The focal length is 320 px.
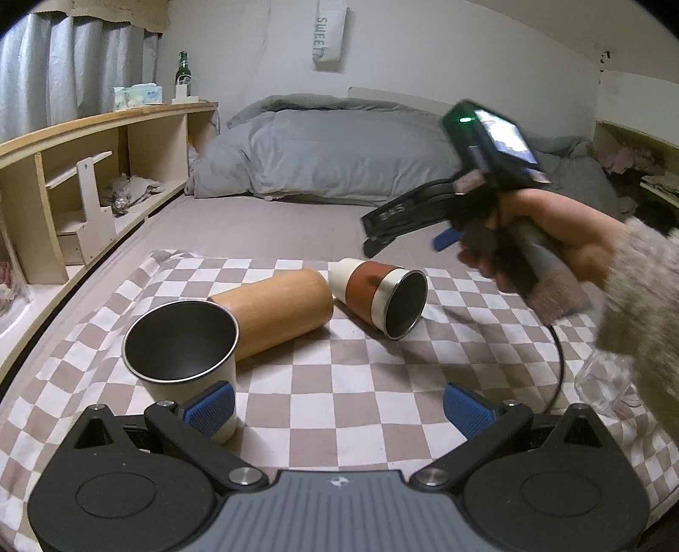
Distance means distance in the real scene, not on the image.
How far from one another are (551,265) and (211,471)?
205 millimetres

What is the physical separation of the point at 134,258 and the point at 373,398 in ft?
1.798

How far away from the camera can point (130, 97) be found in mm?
637

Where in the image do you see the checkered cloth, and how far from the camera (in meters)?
(340, 382), 0.299 meters

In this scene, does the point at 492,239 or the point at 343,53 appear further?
the point at 343,53

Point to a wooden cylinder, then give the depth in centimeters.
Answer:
(276, 314), 29.6 centimeters

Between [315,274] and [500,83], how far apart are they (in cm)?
146.0

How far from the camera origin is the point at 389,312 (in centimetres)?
35.5

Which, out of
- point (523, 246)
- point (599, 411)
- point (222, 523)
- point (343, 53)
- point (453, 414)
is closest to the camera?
point (222, 523)

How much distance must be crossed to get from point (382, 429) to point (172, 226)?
0.692 meters

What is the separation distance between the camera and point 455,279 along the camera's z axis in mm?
485

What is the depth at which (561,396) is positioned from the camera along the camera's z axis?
295 mm

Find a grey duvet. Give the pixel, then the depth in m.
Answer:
(331, 157), 0.909 m

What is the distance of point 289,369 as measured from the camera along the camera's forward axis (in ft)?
1.007

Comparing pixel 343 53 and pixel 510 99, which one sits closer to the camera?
pixel 343 53

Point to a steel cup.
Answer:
(183, 340)

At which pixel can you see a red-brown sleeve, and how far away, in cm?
[362,289], 34.6 cm

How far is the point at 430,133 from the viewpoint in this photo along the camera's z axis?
103.3 cm

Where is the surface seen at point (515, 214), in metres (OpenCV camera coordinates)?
(0.125, -0.067, 0.192)

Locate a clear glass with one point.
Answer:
[607,378]

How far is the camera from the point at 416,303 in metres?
0.363

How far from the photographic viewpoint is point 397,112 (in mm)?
1074

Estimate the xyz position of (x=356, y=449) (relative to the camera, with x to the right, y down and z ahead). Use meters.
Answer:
(0.015, 0.115, 0.242)
